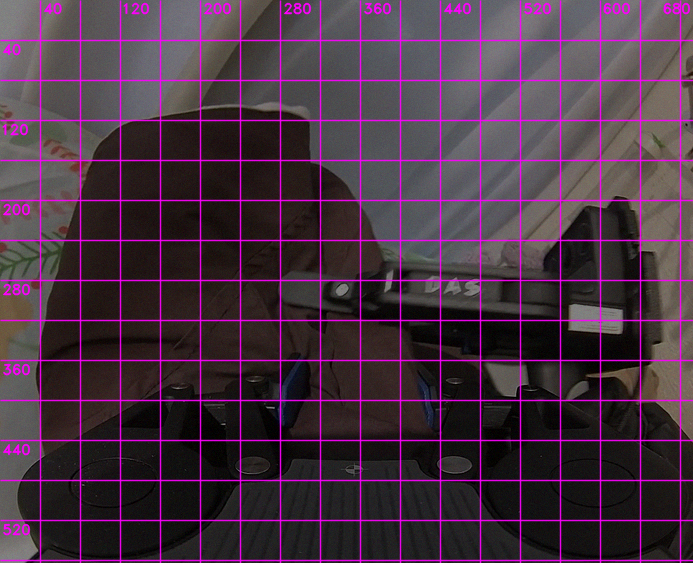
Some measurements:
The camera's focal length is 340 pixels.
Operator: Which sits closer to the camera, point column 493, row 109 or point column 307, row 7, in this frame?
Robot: point column 307, row 7
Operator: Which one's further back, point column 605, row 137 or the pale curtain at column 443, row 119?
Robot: point column 605, row 137
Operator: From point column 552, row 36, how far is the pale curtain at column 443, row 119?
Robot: 26.7 cm
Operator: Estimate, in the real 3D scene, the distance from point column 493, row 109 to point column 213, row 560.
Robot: 64.6 cm
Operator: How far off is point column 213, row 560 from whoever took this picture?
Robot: 3.5 cm
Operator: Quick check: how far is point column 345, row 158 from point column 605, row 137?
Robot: 66.4 cm
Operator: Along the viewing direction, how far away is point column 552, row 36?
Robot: 38.2 cm
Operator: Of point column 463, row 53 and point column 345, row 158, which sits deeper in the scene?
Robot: point column 345, row 158
